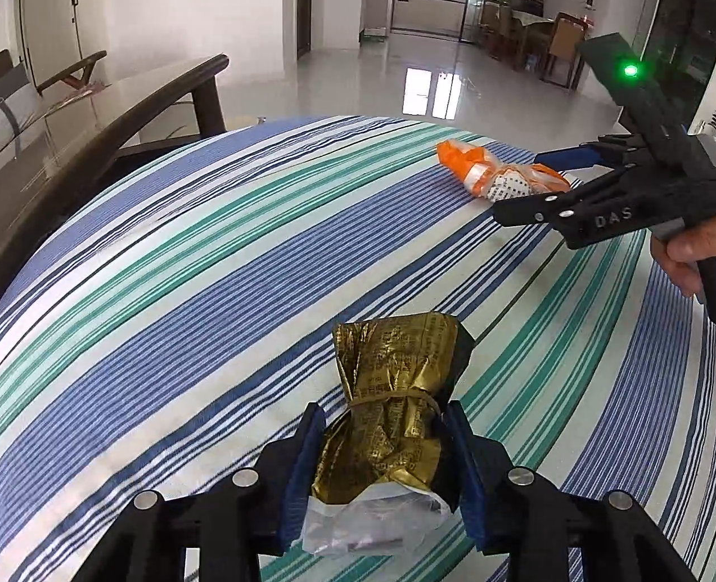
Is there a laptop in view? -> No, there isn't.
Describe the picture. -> A gripper's jaws are around a banded foil packet on a striped cloth, while a hand holds another gripper near an orange-and-white packet, with a tiled room behind.
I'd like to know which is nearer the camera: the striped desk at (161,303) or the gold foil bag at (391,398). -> the gold foil bag
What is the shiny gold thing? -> It's a crumpled foil packet with a rubber band around its middle.
